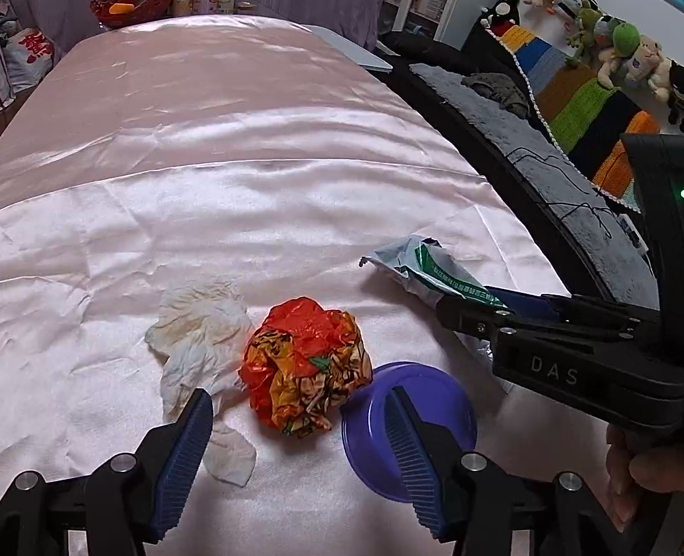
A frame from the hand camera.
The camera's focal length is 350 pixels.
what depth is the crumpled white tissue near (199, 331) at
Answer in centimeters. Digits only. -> 14.6
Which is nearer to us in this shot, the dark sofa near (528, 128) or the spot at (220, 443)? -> spot at (220, 443)
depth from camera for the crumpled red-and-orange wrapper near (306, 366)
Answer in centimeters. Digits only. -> 12.7
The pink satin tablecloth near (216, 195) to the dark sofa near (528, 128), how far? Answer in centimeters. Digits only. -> 138.2
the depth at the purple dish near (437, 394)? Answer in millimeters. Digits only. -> 168
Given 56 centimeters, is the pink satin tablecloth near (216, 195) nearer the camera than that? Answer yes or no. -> yes
